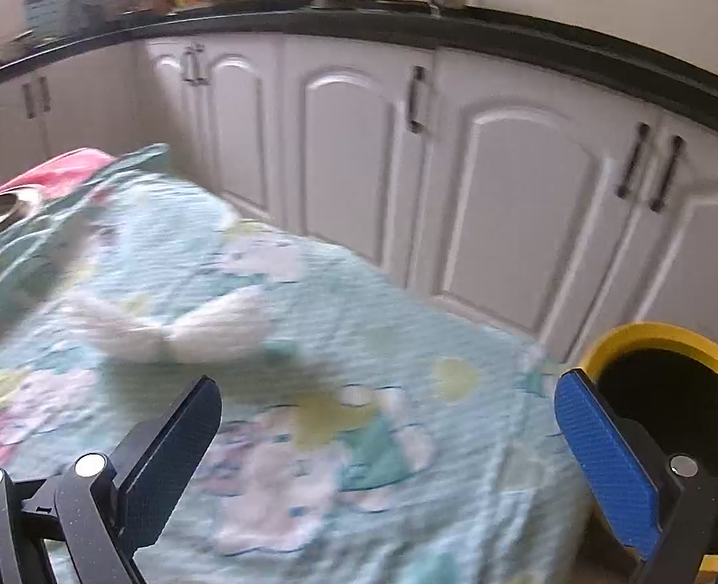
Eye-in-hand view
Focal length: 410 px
Point to the patterned cloth. Answer n/a if you can't see it. -> x=223, y=445
Find the distance between the spot at x=141, y=400 and the camera. [millimetres] -> 218
How far apart are the spot at x=326, y=360 and the white cabinets at x=517, y=178 in real space, point to point (millimetres)? Answer n/a if you can't see it. -> 547
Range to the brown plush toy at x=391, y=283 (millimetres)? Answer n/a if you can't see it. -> n/a
